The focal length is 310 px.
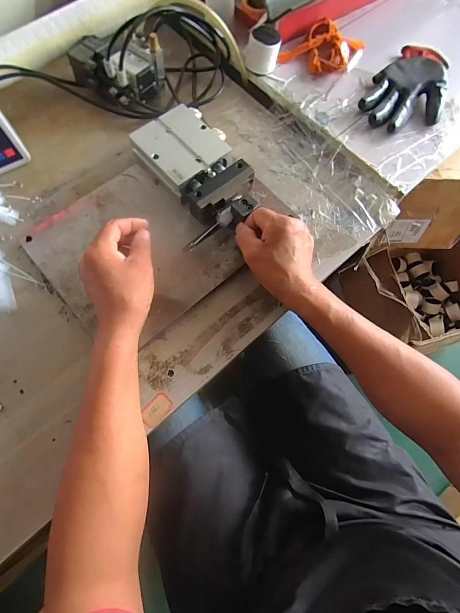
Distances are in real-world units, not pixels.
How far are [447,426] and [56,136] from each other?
656mm

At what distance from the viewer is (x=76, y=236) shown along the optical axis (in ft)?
1.40

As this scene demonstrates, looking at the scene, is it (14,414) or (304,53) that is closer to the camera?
(14,414)

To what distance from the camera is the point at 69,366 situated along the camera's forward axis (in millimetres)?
379

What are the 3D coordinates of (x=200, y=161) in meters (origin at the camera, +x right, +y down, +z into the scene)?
(-0.040, -0.197, 0.427)

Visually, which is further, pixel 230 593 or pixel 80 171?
pixel 80 171

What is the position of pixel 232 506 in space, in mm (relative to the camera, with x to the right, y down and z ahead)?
(4, 277, 436)

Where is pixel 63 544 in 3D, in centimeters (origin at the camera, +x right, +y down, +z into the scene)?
(-14.4, 20.5, 27.2)

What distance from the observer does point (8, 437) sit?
35.3 centimetres

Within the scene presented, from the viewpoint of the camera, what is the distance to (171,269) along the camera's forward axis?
411 mm

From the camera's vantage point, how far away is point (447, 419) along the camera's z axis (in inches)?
12.74

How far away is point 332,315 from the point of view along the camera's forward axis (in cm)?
35.5

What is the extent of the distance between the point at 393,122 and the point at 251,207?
288mm

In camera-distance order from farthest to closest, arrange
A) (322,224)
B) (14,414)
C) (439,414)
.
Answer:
(322,224) → (14,414) → (439,414)

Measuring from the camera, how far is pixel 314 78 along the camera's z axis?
0.54 metres

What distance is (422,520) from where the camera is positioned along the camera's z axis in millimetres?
435

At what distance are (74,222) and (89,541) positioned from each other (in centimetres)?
36.9

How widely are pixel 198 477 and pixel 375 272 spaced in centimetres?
72.0

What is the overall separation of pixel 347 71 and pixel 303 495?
680mm

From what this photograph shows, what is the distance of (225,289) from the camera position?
0.42 metres

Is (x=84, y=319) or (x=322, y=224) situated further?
(x=322, y=224)

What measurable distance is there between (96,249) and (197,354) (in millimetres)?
166

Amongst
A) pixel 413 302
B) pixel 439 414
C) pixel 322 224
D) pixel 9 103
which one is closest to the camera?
pixel 439 414
